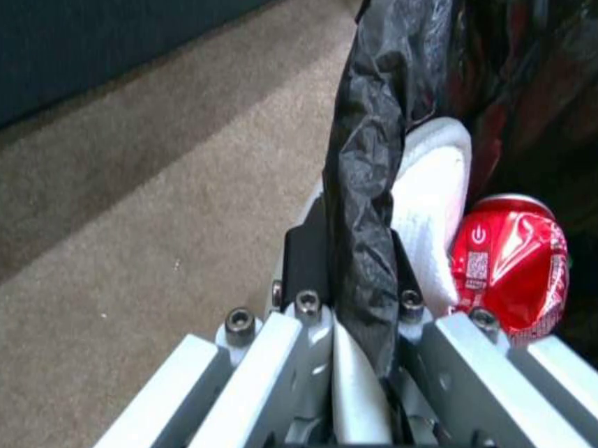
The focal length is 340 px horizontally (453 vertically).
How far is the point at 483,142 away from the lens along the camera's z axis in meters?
0.190

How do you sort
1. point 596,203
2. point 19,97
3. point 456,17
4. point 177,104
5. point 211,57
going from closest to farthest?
1. point 456,17
2. point 596,203
3. point 19,97
4. point 177,104
5. point 211,57

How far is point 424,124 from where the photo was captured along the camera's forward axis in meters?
0.143

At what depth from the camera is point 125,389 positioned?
376mm

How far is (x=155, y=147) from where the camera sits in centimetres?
49.0

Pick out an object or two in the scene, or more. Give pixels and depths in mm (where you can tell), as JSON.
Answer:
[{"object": "crushed red can", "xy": [512, 264]}, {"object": "black bag", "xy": [368, 181], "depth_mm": 102}]

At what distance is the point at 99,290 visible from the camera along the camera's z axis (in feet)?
1.314

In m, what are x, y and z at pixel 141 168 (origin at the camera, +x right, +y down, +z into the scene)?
(-0.218, -0.057, 0.470)

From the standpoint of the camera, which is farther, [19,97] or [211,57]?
[211,57]

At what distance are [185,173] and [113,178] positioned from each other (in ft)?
0.305

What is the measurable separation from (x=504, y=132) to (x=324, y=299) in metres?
0.150

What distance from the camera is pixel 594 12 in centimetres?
15.1

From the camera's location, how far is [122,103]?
49.5 cm

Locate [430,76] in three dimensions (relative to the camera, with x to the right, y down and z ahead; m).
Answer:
(0.051, -0.043, 0.129)

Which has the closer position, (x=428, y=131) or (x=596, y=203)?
(x=428, y=131)

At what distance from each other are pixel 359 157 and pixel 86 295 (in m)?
0.401

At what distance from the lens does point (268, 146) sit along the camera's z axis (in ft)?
1.840

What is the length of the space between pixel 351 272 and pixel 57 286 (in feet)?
1.359
